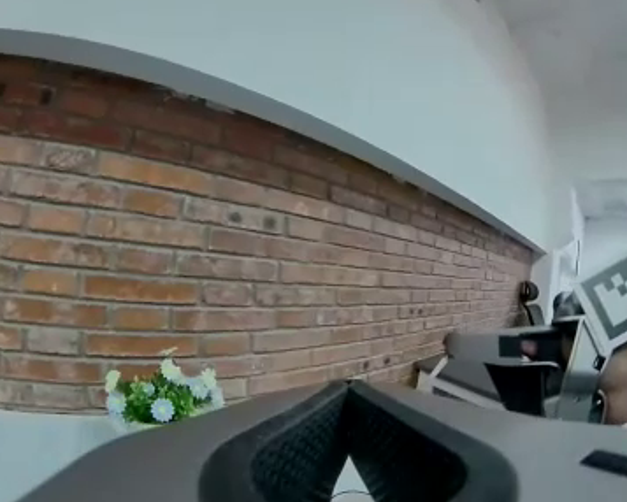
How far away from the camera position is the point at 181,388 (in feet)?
1.248

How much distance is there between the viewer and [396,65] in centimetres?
65.0

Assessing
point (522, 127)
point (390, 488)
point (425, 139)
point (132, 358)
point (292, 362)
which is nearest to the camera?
point (390, 488)

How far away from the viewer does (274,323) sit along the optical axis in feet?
2.116

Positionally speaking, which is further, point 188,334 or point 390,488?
point 188,334

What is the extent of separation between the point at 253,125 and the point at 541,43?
8.160 feet

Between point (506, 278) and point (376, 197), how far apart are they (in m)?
1.345

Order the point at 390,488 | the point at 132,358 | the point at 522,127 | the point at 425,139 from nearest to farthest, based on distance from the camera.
1. the point at 390,488
2. the point at 132,358
3. the point at 425,139
4. the point at 522,127

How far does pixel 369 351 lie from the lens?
82.6 centimetres

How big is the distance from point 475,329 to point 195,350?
1367mm

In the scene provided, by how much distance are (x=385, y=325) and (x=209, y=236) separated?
626mm

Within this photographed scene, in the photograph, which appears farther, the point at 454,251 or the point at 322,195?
the point at 454,251

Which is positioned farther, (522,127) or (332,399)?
(522,127)

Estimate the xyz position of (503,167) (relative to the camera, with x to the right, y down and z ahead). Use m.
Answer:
(0.940, -0.425, 1.102)

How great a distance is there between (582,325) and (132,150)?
27.37 inches

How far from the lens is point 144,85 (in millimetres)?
456

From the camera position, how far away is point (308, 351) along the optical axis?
0.701 m

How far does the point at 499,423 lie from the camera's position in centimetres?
6.1

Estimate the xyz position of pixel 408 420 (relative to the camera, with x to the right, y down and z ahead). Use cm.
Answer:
(2.9, 5.4, 7.2)

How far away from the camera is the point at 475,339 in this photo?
8.15 inches

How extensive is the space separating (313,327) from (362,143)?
0.497m

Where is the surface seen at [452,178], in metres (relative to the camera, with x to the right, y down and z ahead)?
(0.472, -0.253, 0.818)

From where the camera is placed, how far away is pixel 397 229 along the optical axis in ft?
2.869
